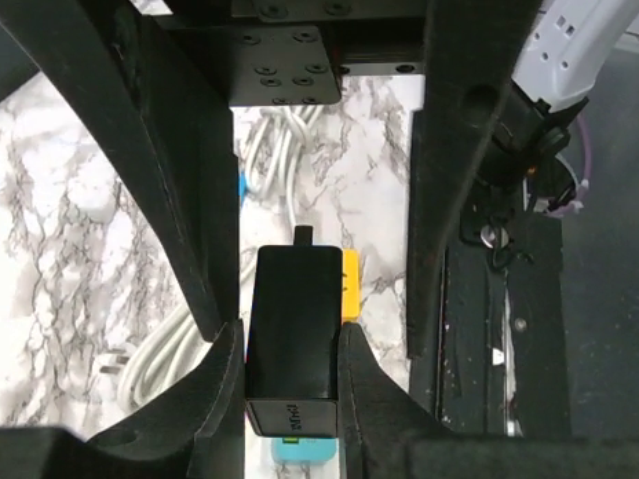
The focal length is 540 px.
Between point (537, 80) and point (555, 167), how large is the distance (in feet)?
0.597

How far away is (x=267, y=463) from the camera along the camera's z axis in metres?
0.435

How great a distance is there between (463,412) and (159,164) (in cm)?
42.7

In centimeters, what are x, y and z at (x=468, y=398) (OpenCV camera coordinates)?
(13.7, 14.6, 48.8)

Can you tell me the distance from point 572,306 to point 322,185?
0.939 feet

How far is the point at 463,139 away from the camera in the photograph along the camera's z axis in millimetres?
116

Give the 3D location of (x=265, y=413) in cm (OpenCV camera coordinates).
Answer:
(-1.5, 4.7, 14.4)

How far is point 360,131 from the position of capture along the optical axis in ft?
2.032

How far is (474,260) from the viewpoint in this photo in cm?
55.8

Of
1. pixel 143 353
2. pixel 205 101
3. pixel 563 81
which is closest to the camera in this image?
pixel 205 101

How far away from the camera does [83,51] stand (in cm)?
11.0

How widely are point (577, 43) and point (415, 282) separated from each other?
369 mm

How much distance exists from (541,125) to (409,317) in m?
0.392

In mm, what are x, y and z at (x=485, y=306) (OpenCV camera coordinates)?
(166, 67, 535)

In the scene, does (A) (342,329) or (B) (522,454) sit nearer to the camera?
(B) (522,454)

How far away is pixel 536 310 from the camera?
1.765 ft

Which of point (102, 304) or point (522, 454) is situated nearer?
point (522, 454)

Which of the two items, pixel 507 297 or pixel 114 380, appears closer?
pixel 114 380

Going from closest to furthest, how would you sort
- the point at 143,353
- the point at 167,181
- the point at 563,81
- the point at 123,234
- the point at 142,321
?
the point at 167,181
the point at 143,353
the point at 563,81
the point at 142,321
the point at 123,234

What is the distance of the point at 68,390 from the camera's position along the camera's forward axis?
1.444 feet

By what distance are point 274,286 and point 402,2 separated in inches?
3.16

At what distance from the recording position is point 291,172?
55.8 cm

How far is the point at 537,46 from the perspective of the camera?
45.1 cm
